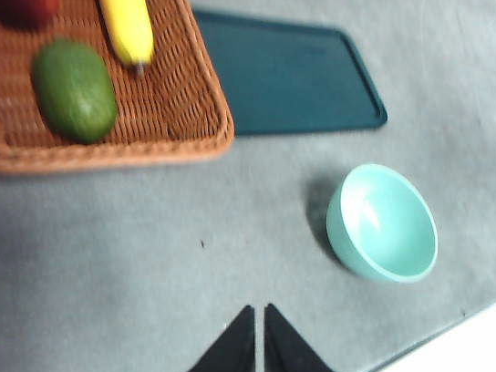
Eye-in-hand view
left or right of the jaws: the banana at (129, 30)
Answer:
Left.
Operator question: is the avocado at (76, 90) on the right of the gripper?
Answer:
Nope.
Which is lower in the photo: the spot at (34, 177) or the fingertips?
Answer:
The fingertips.
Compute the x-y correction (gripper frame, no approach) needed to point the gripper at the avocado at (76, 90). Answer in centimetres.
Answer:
12.9 centimetres to the left, then 5.2 centimetres up.
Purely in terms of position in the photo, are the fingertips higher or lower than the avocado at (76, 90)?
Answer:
Lower.
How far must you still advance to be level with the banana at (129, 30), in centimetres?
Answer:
About 27.9 centimetres.
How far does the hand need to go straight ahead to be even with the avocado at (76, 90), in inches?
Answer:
About 7.7 inches.
